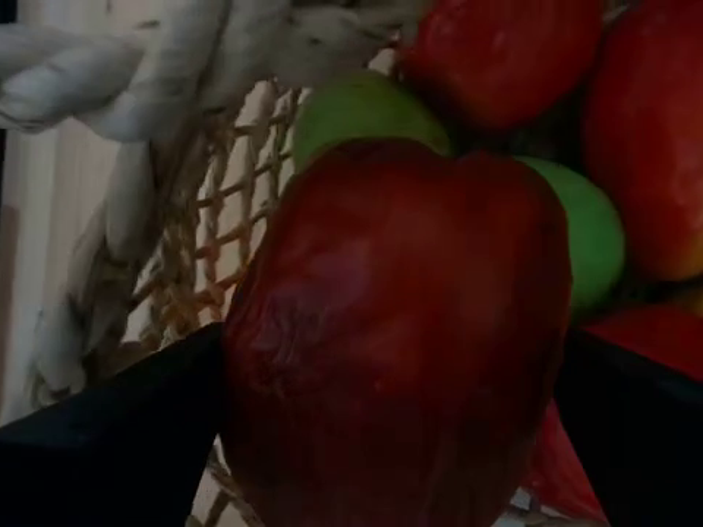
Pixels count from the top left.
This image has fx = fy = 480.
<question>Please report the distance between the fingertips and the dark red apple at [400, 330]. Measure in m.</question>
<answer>roughly 0.033 m</answer>
